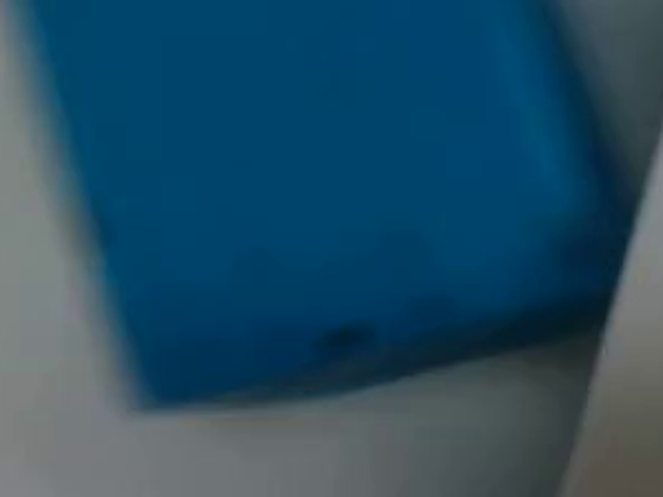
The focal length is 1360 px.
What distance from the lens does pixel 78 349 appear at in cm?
20.8

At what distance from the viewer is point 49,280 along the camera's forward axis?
211 millimetres

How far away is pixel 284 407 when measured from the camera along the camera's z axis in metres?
0.19

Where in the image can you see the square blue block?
(304, 100)

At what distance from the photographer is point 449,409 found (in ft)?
0.60

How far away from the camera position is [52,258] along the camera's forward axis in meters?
0.21

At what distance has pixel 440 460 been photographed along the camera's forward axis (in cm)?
18.3

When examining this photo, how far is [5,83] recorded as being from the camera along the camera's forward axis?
0.22 meters
